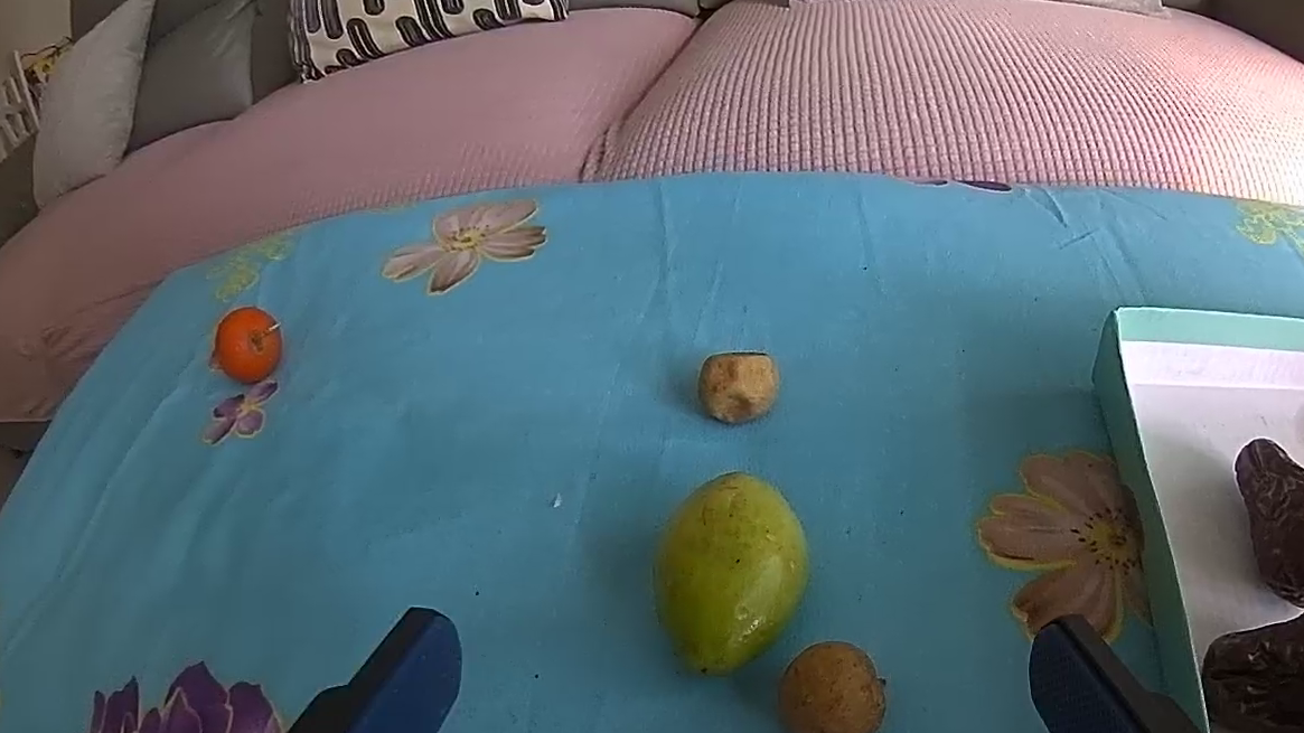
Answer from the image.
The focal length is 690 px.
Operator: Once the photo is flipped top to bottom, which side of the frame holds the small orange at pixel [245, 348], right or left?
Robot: left
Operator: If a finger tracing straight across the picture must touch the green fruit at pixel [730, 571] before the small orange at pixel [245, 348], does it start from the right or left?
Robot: right
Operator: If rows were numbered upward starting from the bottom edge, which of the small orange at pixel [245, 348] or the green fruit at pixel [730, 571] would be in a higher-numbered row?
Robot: the small orange
